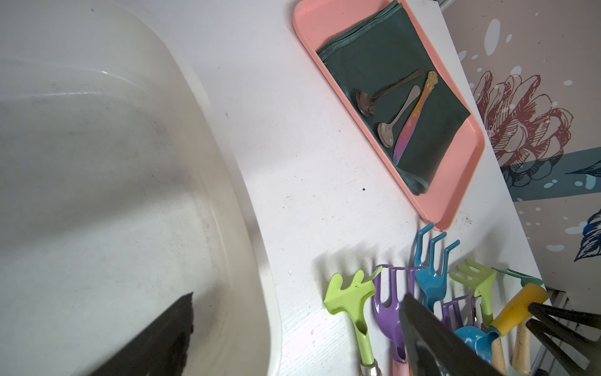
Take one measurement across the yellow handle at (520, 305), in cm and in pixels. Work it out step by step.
Actual size ≈ 8.8 cm
Opposite edges: (497, 328), (541, 287)
Size in the image = √((541 - 497)² + (328 - 287)²) = 60 px
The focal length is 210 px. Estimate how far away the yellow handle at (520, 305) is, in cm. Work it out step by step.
Distance = focal length · actual size / size in the image = 210 · 8.8 / 60 = 30.8 cm
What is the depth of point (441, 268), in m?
0.329
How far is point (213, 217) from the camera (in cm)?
20.0
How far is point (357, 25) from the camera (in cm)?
33.3
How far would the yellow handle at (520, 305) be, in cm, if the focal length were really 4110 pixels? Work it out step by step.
Distance = focal length · actual size / size in the image = 4110 · 8.8 / 60 = 602.8 cm
